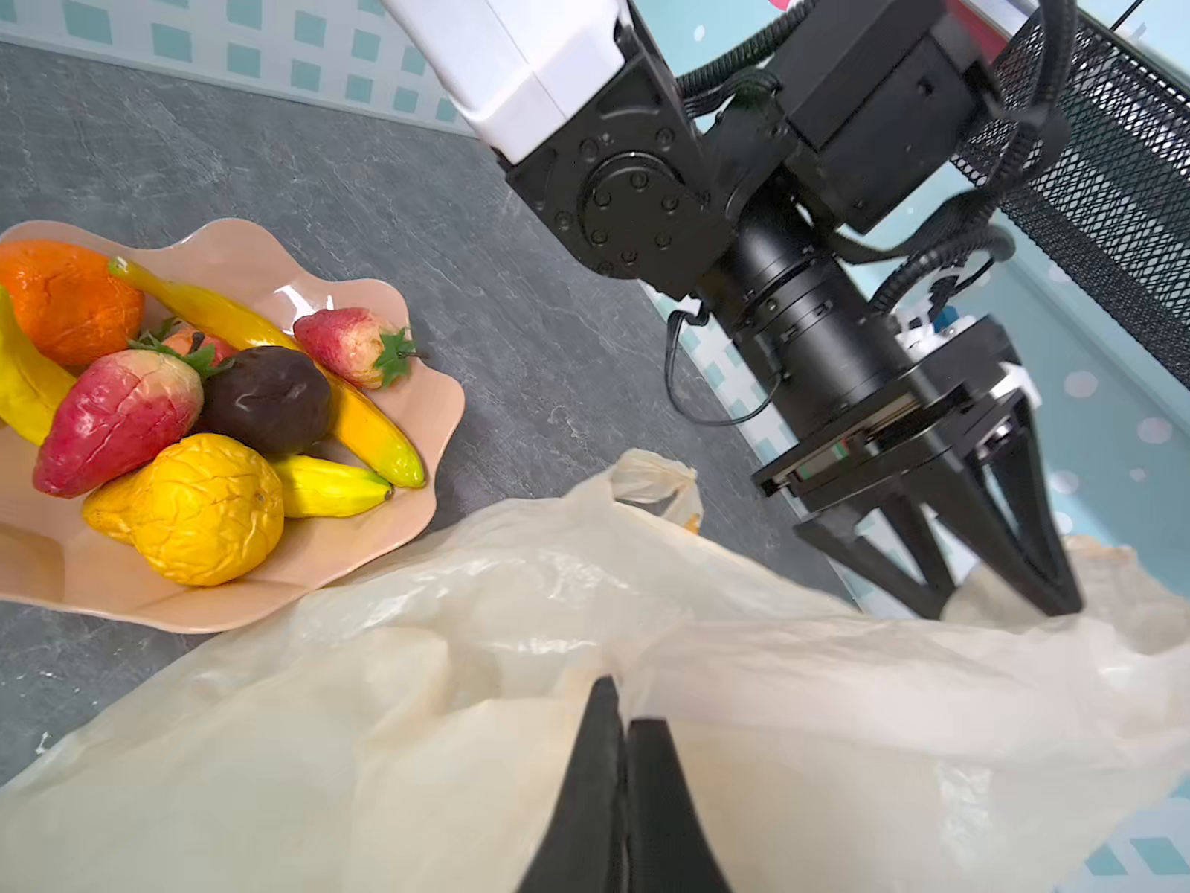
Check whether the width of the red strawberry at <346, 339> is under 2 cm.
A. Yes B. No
B. No
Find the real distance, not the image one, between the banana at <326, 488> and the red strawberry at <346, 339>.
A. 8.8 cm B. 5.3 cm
A. 8.8 cm
